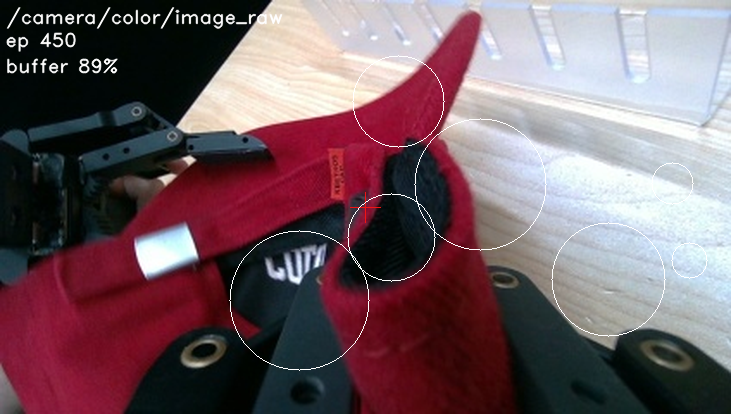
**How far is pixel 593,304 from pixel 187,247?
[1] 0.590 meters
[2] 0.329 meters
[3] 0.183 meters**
[3] 0.183 meters

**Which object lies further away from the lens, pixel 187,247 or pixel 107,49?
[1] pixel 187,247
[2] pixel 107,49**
[2] pixel 107,49

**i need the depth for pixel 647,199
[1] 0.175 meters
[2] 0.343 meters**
[1] 0.175 meters

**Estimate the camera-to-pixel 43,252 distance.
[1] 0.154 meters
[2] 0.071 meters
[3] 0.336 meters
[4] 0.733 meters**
[1] 0.154 meters

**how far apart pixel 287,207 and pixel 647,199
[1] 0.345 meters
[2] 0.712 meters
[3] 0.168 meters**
[3] 0.168 meters

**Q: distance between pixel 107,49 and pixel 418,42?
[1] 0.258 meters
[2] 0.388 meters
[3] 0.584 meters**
[3] 0.584 meters

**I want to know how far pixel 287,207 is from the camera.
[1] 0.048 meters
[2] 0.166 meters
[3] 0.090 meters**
[2] 0.166 meters

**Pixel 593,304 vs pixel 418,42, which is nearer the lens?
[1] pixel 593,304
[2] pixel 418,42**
[1] pixel 593,304

